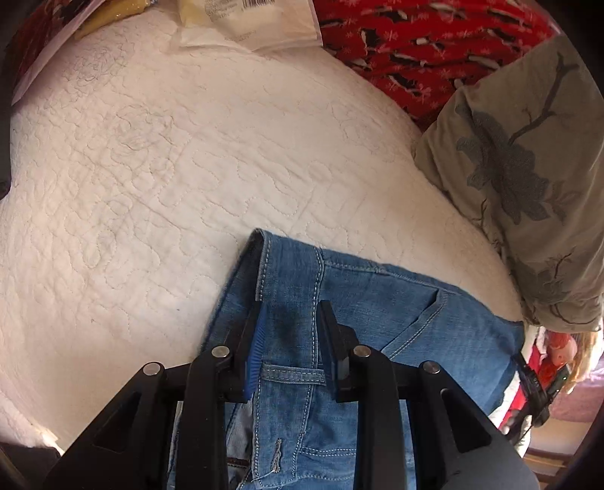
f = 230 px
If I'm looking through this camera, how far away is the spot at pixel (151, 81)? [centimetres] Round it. 15cm
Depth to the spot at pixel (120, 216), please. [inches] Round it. 5in
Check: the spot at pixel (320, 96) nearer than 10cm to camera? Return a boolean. false
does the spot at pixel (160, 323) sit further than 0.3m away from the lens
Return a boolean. false
